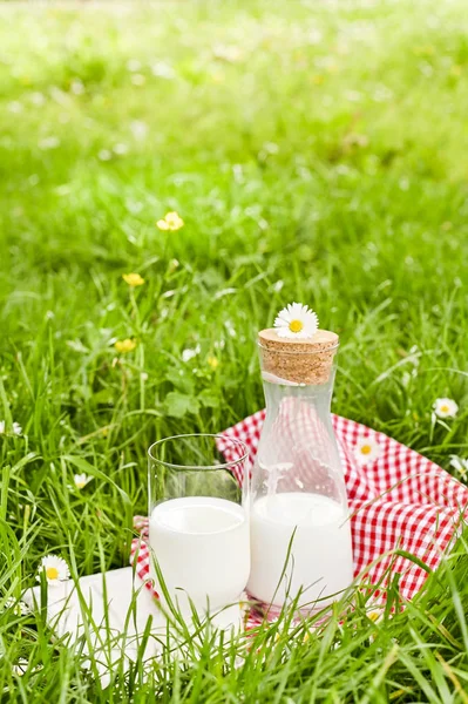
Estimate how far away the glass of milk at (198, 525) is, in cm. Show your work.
Opposite edges: (197, 433), (200, 615)
Actual size ~ 28.3 cm
Size in pixels = sqrt((200 - 197)**2 + (615 - 433)**2) = 182 px
Focal length ~ 960 px
Depth = focal length * actual size / size in pixels = 960 * 28.3 / 182 = 149.3 cm
